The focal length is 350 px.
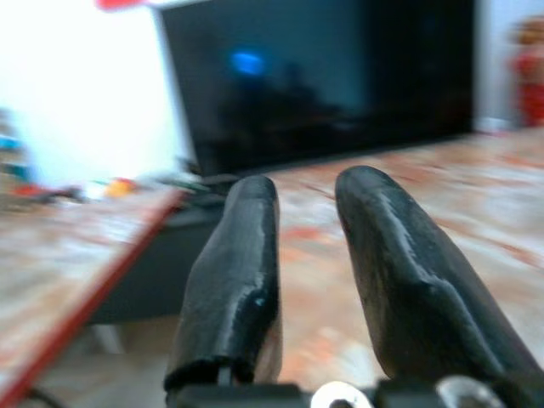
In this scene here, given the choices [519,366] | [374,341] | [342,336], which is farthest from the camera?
[342,336]

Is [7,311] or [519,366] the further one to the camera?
[7,311]

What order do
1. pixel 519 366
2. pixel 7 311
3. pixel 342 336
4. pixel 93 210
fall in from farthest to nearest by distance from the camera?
pixel 93 210 > pixel 7 311 > pixel 342 336 > pixel 519 366

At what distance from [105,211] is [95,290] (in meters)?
0.448

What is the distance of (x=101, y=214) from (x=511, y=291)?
32.77 inches

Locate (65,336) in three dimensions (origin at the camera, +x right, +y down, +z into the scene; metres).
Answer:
(-0.241, 0.155, 0.398)

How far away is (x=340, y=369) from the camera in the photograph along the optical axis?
267 millimetres

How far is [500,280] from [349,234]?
32.5 cm

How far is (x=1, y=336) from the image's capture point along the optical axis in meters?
0.404

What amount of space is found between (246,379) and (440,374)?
0.038 m

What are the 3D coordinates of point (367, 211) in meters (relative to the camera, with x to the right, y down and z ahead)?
(0.020, 0.002, 0.074)

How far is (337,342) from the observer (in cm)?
29.5

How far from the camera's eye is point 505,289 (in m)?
0.321

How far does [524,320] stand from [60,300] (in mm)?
520

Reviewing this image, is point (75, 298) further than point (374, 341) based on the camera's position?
Yes

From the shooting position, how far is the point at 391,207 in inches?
2.80

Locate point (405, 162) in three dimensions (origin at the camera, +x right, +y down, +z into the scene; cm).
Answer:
(32.1, -9.5, 83.8)

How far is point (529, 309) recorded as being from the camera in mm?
290

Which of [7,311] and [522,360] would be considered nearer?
[522,360]

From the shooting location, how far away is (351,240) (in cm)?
8.7

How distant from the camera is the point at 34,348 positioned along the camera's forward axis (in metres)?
0.368

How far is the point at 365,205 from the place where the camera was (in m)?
0.075

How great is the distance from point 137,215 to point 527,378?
0.814 meters
